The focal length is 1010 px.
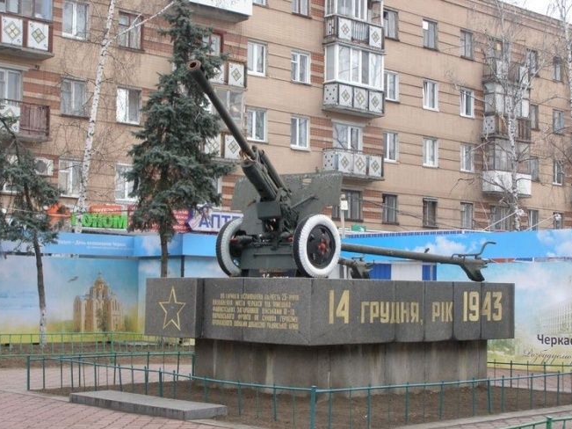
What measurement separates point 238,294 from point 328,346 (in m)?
1.50

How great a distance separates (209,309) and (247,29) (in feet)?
70.5

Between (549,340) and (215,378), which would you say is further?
(549,340)

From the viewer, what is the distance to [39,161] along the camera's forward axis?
24919 mm

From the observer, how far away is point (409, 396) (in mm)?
15160

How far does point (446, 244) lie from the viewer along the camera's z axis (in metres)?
25.5

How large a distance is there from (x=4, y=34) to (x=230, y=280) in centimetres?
1661

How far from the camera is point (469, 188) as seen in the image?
42358 millimetres

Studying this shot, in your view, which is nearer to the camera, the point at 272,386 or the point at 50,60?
the point at 272,386

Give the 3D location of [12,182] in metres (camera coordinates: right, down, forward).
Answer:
(-6.27, -0.74, 23.28)

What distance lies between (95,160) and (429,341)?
17.8 m

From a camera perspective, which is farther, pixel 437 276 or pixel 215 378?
pixel 437 276

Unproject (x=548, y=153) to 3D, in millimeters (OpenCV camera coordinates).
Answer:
(11196, -2602, 43163)

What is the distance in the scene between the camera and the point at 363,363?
48.5 ft

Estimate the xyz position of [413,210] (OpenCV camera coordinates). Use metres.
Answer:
(5.05, -0.16, 40.18)

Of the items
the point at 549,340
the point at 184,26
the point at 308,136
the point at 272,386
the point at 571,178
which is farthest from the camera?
the point at 571,178

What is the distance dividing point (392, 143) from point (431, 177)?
247 centimetres

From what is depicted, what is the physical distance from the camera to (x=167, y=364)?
21.4 m

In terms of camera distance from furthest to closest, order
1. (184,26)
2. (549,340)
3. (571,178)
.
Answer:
(571,178)
(184,26)
(549,340)

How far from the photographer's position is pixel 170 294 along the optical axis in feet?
51.2

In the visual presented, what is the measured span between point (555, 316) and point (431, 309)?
799 cm

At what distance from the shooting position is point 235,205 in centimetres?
1608

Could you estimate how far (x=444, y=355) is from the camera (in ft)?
53.2
